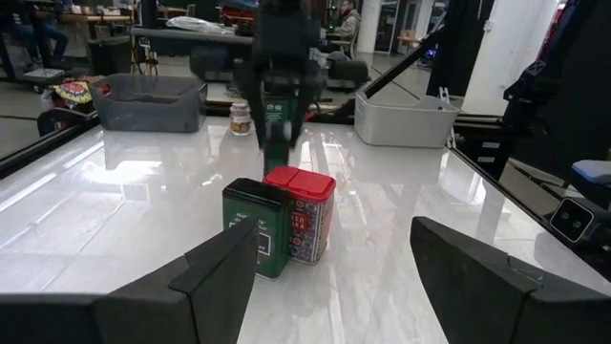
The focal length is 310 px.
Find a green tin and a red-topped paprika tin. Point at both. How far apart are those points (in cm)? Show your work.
Green tin: at (255, 200), depth ~ 26.2 cm
Red-topped paprika tin: at (310, 186), depth ~ 28.8 cm
Gap across the image ~ 4.8 cm
Depth gap = 28.8 - 26.2 = 2.6 cm
Total distance = sqrt(gap across the image**2 + depth gap**2) = sqrt(4.8**2 + 2.6**2) = 5.5 cm
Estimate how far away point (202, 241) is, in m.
0.336
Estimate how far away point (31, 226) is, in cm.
33.2
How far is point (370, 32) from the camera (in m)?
3.960
